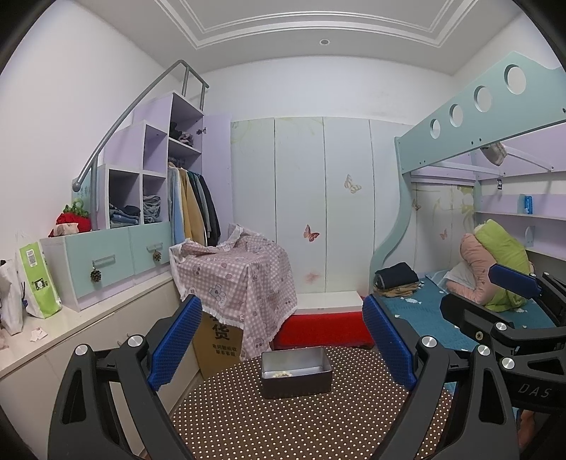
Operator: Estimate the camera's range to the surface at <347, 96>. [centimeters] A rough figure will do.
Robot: Roughly 158 cm
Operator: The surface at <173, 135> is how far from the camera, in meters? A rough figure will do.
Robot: Roughly 1.30 m
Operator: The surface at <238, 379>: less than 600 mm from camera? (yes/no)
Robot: Yes
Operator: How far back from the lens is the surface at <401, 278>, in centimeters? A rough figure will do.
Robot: Roughly 144 cm
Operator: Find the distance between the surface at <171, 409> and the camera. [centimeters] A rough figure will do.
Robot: Roughly 82 cm
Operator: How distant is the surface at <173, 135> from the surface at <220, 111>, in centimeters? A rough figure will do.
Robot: Roughly 61 cm
